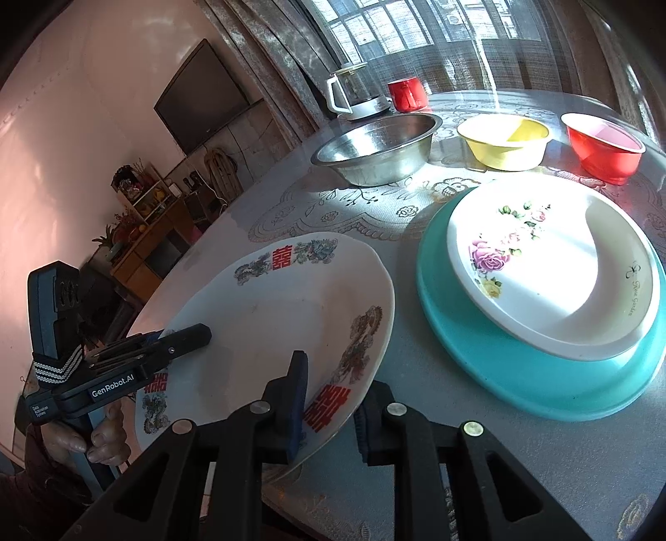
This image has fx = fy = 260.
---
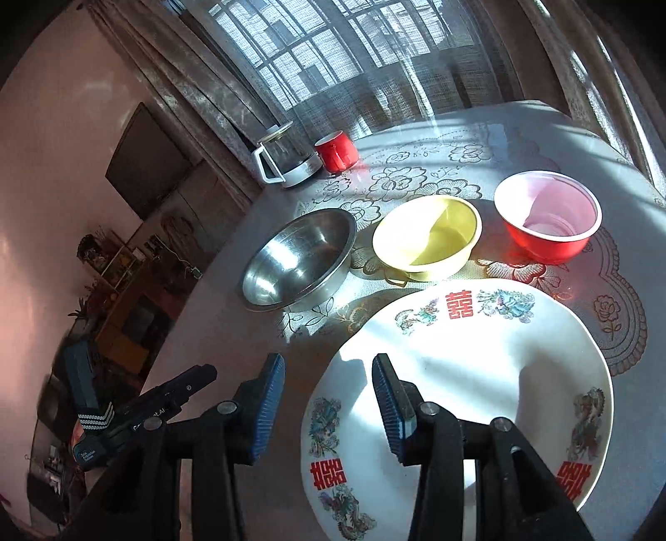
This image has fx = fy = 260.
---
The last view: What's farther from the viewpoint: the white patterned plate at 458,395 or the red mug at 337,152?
the red mug
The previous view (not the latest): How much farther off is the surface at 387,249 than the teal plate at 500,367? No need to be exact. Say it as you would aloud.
eleven centimetres
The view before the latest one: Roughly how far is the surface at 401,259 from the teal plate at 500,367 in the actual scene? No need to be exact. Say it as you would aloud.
twelve centimetres
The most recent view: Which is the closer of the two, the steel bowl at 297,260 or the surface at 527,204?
the surface at 527,204
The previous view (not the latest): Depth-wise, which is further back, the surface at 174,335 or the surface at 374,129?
the surface at 374,129
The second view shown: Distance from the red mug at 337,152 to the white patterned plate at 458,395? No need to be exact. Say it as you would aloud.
fifty-six centimetres
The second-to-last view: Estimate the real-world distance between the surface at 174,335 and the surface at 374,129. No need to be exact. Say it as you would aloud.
thirty-eight centimetres
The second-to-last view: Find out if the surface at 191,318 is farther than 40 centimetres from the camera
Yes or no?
no
